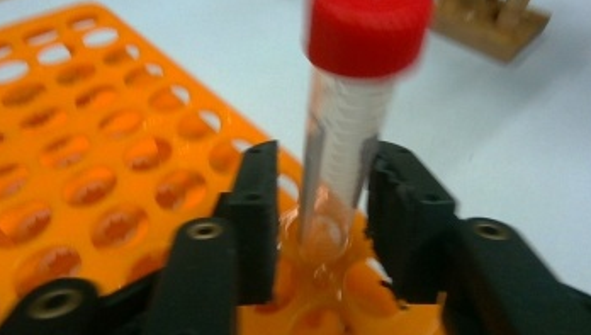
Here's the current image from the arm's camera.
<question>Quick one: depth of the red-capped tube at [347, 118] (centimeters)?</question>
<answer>About 6.9 centimeters.</answer>
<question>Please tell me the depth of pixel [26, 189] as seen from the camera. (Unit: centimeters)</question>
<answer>About 12.5 centimeters.</answer>
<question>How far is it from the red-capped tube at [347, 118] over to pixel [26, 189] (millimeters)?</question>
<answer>About 117 millimeters.</answer>
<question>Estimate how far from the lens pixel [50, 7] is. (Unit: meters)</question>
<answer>About 0.301 meters.</answer>
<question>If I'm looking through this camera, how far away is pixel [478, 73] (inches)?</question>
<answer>About 10.1 inches.</answer>
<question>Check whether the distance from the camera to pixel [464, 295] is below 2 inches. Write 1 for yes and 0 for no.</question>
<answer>0</answer>
